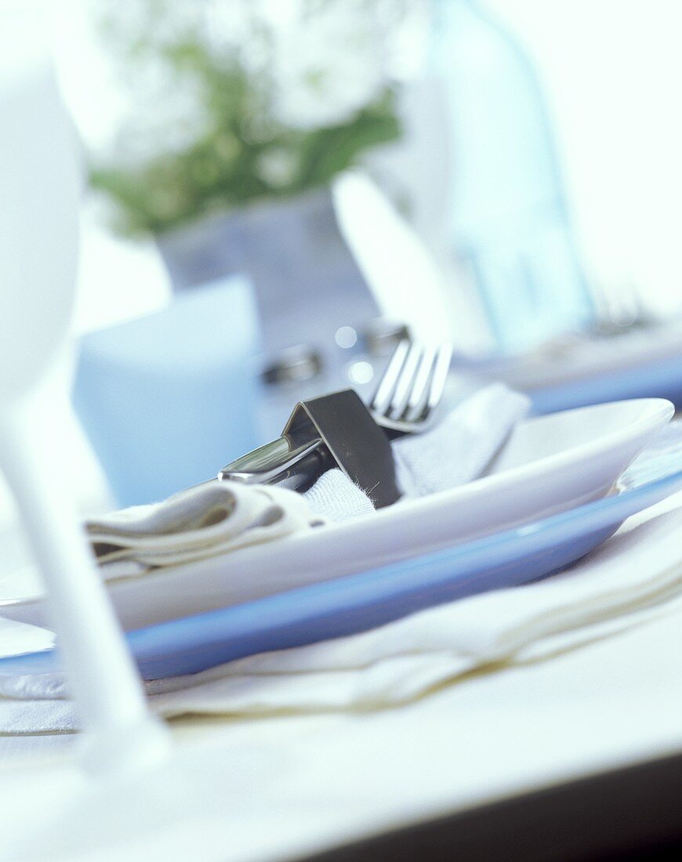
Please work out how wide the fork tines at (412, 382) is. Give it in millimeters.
28 mm.
